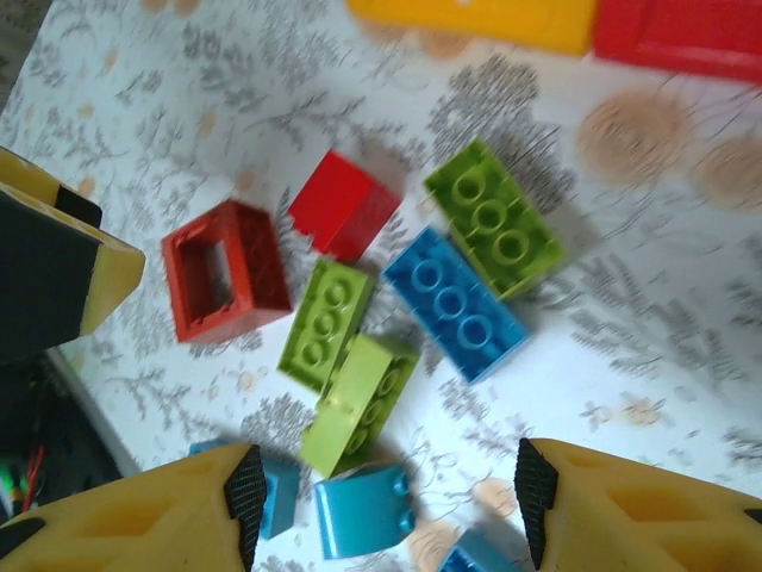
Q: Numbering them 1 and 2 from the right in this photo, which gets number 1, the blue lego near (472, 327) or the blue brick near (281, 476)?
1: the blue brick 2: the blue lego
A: 2
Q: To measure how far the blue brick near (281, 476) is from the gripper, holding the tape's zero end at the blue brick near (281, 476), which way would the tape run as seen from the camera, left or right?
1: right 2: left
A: 1
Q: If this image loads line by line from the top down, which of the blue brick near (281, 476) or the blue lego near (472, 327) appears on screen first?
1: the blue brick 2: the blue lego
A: 2
